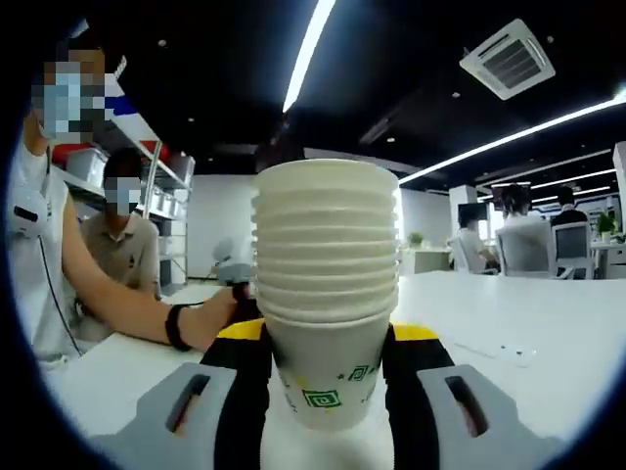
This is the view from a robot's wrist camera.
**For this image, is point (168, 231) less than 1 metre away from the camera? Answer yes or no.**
no

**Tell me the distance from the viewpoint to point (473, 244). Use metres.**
Somewhere near 1.552 metres.

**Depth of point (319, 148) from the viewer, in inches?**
Maybe 161.0 inches.

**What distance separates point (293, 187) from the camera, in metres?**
That's 0.063 metres.

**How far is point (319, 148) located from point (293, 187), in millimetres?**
Around 4342 millimetres, point to point.

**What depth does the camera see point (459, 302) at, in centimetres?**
Roughly 45.0 centimetres.

